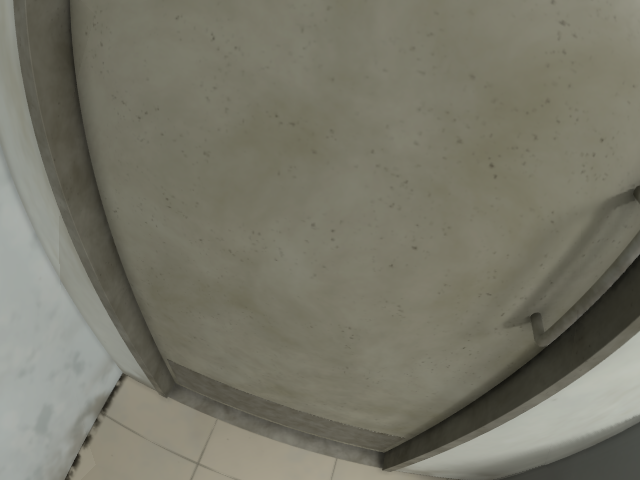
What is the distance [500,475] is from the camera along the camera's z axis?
0.88 m

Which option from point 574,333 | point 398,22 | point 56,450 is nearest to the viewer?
point 398,22

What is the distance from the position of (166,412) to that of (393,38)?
126.5 centimetres

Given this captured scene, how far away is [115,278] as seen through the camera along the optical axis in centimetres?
61.2

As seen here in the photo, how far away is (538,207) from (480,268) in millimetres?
112

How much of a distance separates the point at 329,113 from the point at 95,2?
1.094 feet

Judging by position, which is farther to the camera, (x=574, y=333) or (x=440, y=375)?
(x=440, y=375)

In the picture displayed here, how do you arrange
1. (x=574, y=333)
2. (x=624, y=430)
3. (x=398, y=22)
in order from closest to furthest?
(x=398, y=22) → (x=574, y=333) → (x=624, y=430)

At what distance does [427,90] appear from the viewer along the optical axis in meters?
0.27

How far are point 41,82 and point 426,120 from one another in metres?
0.48

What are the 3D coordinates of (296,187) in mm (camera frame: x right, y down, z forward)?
(-27, -61, 384)

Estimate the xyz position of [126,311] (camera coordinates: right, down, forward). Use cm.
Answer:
(-45.8, 16.9, 68.3)

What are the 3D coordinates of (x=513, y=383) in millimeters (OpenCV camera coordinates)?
(370, 274, 519)

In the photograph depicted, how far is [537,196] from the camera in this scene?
30.6 centimetres

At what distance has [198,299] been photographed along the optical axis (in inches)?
24.11

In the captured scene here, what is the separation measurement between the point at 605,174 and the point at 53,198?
789 mm

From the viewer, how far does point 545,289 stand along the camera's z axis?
382 millimetres

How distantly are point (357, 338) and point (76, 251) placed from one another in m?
0.56

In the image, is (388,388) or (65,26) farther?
(388,388)

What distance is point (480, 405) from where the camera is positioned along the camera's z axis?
0.60 metres

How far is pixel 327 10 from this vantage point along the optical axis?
247 millimetres

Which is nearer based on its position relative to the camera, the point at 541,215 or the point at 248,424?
the point at 541,215

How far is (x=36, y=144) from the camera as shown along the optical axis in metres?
0.37
